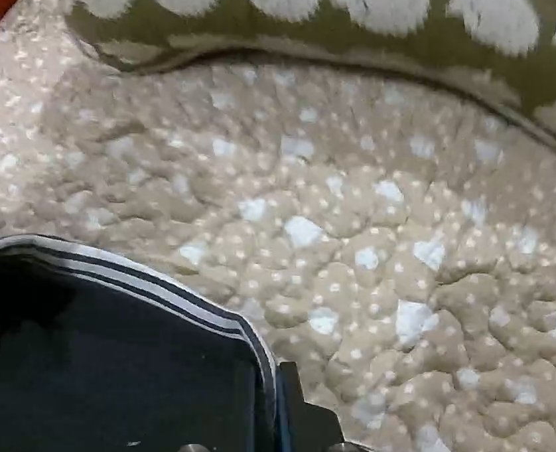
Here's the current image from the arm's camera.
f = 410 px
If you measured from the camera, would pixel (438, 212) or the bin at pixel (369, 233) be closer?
can't see any bin
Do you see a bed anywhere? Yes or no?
yes
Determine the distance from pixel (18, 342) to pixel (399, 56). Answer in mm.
219 millimeters
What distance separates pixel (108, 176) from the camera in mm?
196 millimeters
